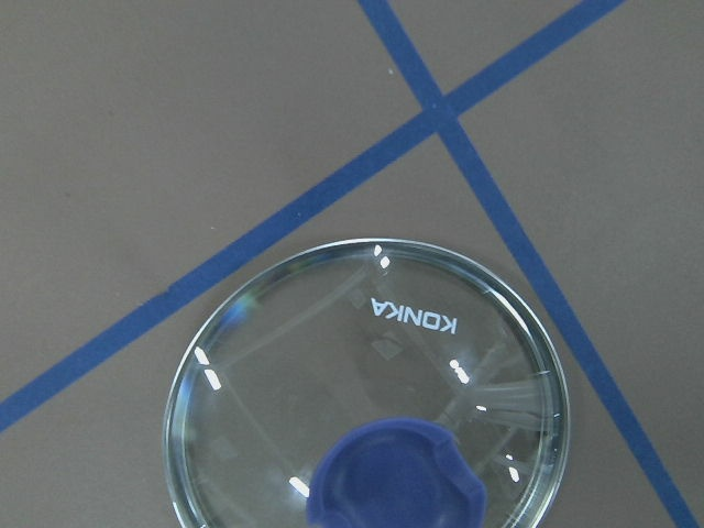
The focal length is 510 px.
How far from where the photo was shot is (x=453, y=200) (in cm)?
21.9

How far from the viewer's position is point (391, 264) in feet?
0.729

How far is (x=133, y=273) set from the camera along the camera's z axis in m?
0.208

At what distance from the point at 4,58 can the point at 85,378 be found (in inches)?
5.08

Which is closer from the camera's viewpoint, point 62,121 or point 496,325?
point 62,121

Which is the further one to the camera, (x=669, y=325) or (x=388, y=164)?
(x=669, y=325)

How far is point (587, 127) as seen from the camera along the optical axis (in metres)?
0.219

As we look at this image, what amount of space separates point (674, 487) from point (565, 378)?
8.1 cm

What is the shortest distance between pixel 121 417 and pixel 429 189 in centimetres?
16.3

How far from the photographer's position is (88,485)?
219 millimetres

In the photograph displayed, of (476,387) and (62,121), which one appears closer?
(62,121)

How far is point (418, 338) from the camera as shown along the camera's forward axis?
22.7 centimetres

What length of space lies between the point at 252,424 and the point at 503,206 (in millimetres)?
146

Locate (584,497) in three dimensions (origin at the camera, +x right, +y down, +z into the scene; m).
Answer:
(0.109, 0.109, 0.239)

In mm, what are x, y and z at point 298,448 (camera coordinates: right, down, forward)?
(-24, 82, 228)

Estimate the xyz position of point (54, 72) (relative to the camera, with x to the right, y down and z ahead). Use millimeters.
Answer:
(-114, -75, 196)

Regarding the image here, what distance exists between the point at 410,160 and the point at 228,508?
174 mm

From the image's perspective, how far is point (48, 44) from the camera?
7.64 inches

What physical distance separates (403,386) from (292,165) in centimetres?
10.8

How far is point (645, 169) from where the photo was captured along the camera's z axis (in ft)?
0.735

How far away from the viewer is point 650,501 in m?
0.243
